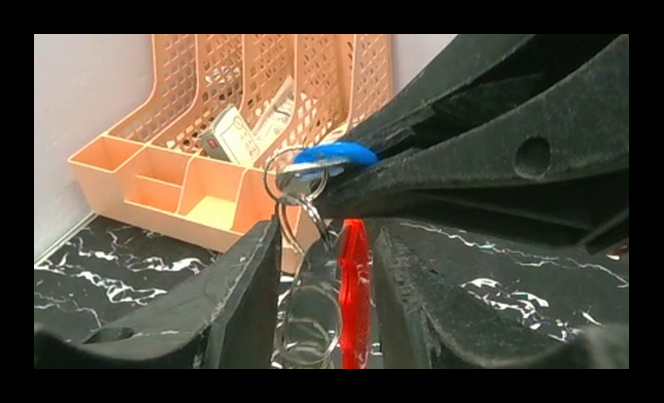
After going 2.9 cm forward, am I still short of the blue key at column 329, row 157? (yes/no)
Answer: no
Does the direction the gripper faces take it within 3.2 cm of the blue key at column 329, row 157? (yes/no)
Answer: yes
